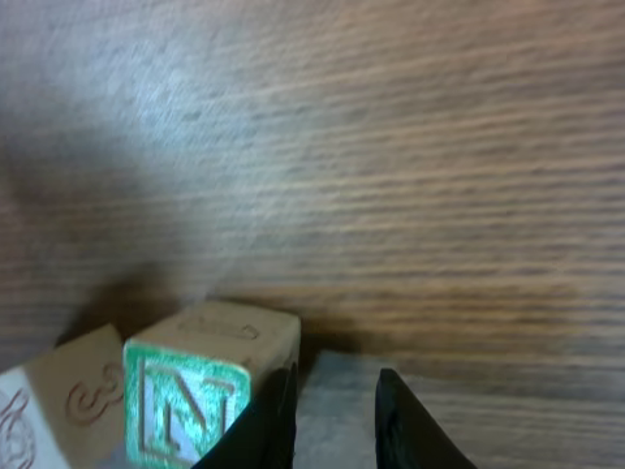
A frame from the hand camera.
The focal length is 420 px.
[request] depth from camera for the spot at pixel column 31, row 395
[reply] Approximately 10.3 centimetres.
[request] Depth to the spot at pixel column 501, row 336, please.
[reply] Around 9.6 centimetres.
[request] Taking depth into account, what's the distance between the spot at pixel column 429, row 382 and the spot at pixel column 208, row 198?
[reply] Approximately 7.4 centimetres.
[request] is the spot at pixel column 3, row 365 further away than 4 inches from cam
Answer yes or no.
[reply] yes
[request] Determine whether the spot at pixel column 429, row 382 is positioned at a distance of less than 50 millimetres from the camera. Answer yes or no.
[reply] no
